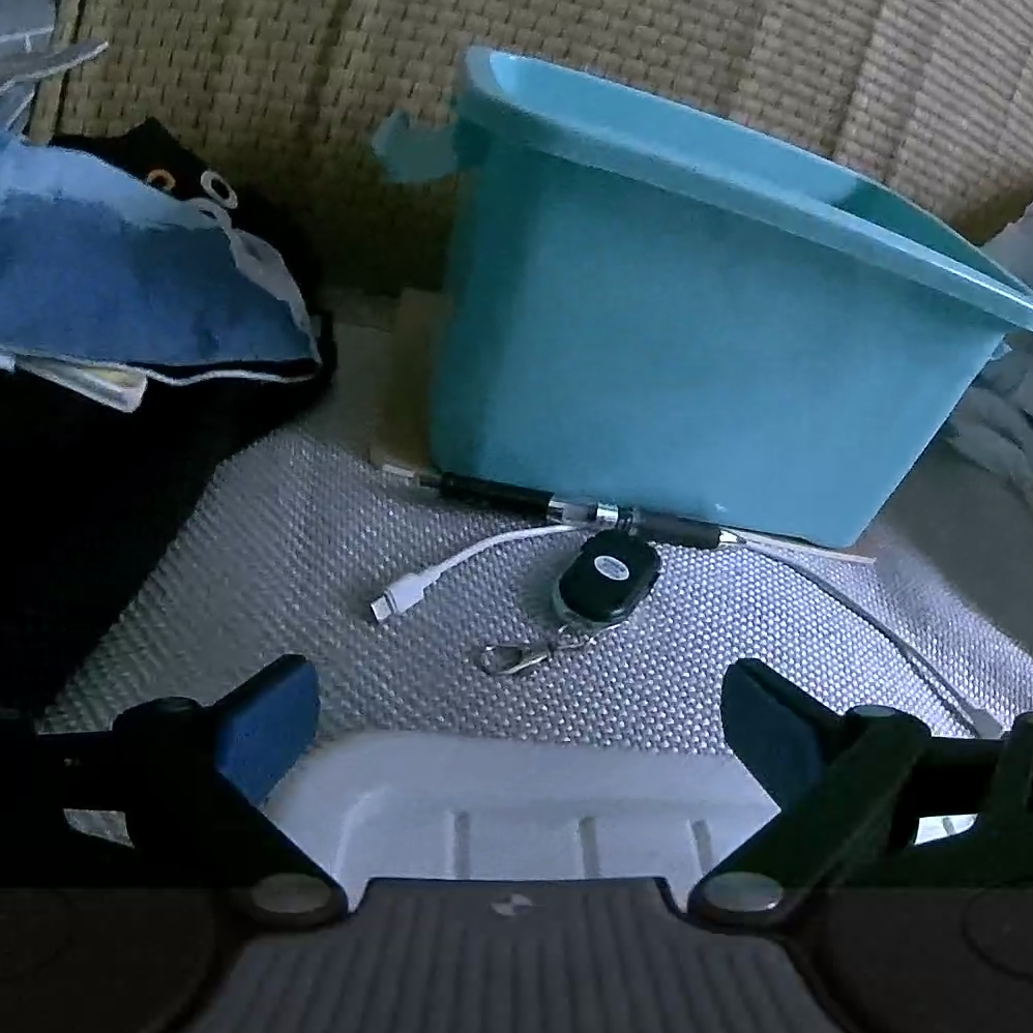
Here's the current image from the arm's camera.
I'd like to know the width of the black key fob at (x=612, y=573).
2.8 centimetres
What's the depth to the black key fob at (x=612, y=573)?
27.8 centimetres
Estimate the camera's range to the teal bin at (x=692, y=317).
26.3 centimetres
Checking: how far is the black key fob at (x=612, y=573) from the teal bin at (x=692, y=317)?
9.6 centimetres
